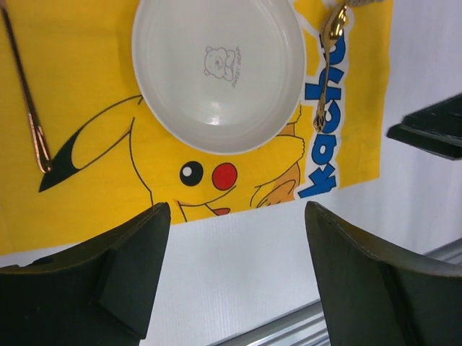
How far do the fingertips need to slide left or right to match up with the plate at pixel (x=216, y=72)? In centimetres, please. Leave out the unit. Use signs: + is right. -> -2.3
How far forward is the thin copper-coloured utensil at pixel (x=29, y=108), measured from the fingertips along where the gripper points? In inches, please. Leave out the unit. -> 4.7
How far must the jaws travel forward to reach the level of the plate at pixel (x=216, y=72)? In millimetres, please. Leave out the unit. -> 204
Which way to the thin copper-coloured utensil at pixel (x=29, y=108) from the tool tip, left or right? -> left
